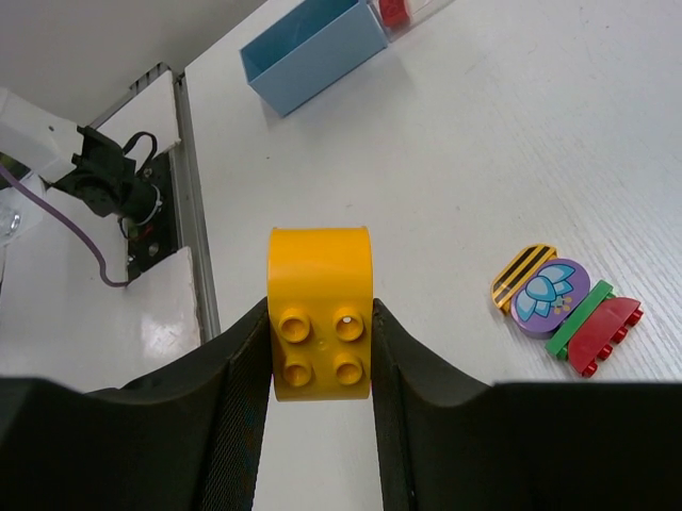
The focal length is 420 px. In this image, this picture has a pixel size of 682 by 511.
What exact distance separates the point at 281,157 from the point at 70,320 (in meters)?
0.44

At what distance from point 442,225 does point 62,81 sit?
786 mm

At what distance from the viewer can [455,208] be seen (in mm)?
403

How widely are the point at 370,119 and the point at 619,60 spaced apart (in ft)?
0.81

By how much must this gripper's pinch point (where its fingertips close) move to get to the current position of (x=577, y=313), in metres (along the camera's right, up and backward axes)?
(0.175, -0.021, -0.148)

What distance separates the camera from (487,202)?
39.0cm

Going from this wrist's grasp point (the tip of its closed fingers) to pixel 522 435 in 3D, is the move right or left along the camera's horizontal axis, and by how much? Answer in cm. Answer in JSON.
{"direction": "right", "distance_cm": 2.0}

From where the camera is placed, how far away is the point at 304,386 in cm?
13.4

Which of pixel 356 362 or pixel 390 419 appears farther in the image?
pixel 356 362

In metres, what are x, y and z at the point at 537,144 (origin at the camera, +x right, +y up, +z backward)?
(0.182, 0.109, -0.384)

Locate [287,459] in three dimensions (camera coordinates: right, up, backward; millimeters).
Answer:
(-53, -192, -403)

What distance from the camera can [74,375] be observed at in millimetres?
608

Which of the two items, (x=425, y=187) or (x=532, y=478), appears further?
(x=425, y=187)

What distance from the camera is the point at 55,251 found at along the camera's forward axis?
756mm

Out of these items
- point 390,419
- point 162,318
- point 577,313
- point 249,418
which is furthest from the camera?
point 162,318

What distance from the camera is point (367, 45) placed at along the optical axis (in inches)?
19.97

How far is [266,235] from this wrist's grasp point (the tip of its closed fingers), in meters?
0.38

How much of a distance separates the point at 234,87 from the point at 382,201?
0.36 m

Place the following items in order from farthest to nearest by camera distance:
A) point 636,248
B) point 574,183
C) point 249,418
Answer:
point 574,183 > point 636,248 > point 249,418

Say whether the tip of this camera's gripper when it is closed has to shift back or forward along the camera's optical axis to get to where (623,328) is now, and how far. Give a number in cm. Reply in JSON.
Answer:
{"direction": "forward", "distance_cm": 13.5}

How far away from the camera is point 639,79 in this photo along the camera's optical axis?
0.36 metres

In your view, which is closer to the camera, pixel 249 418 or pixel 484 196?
pixel 249 418

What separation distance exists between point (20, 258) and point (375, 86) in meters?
0.77

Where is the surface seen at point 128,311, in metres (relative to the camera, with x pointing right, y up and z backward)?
(-0.303, -0.071, -0.591)

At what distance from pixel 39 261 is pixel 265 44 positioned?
0.59 metres

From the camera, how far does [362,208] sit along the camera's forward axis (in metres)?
0.46

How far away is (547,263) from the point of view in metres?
0.32
